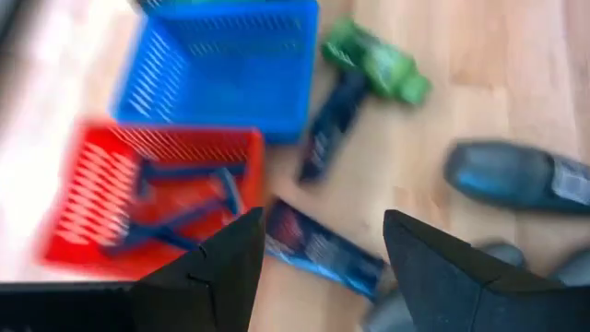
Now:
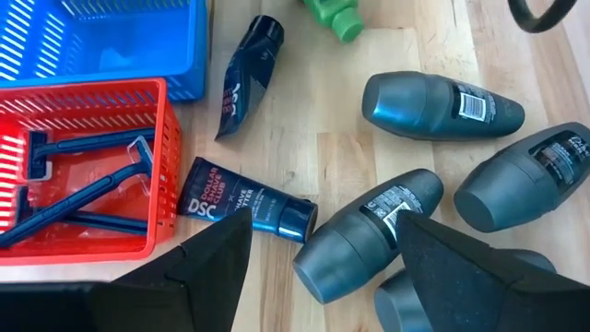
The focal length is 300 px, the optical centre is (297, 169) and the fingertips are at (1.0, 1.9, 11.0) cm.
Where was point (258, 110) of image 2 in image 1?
[336, 158]
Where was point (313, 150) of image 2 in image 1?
[388, 204]
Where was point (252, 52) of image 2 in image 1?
[340, 105]
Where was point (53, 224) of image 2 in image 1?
[149, 241]
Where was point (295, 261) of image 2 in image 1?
[365, 320]
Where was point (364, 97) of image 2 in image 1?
[447, 159]
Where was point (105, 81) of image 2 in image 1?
[213, 128]
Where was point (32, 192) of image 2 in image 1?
[137, 210]
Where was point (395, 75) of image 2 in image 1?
[487, 144]
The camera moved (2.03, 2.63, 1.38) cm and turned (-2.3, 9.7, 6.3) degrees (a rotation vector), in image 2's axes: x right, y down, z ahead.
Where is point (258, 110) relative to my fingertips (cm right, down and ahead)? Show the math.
Match in image 1: (336, 158)
Lens distortion: small
With the camera's turn undone = (336, 158) rotated by (2.3, -9.7, -6.3) degrees = (283, 145)
Parallax in y = 145 - 110 = 35 px
Pixels from centre = 145 - 169 = -24 px
Depth = (focal length · move down - pixels from centre · move ahead) / parallax = (300 · 2.63 - (-24) · 1.38) / 35 = (789 - (-33.12)) / 35 = 822.12 / 35 = 23.5 cm
Right of the camera = (x - centre x) · depth / focal length = (258 - 297) · 23.5 / 300 = -3.1 cm
Down from the camera = (y - centre y) · depth / focal length = (110 - 169) · 23.5 / 300 = -4.6 cm
Offset = (right, down, depth) - fingertips = (-3.1, -4.6, 23.5) - (1.0, 1.9, 11.0) = (-4.1, -6.5, 12.5) cm
If I closed now, would that point be between the fingertips? no
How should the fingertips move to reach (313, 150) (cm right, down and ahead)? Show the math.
Match in image 1: (388, 204)
Lens distortion: small
With the camera's turn undone = (388, 204) rotated by (2.3, -9.7, -6.3) degrees = (337, 184)
Parallax in y = 184 - 150 = 34 px
Pixels from centre = 184 - 169 = 15 px
Depth = (focal length · move down - pixels from centre · move ahead) / parallax = (300 · 2.63 - 15 · 1.38) / 34 = (789 - 20.7) / 34 = 768.3 / 34 = 22.6 cm
Right of the camera = (x - centre x) · depth / focal length = (313 - 297) · 22.6 / 300 = 1.2 cm
Down from the camera = (y - centre y) · depth / focal length = (150 - 169) · 22.6 / 300 = -1.4 cm
Offset = (right, down, depth) - fingertips = (1.2, -1.4, 22.6) - (1.0, 1.9, 11.0) = (0.2, -3.3, 11.6) cm
If I closed now, would that point be between the fingertips? no
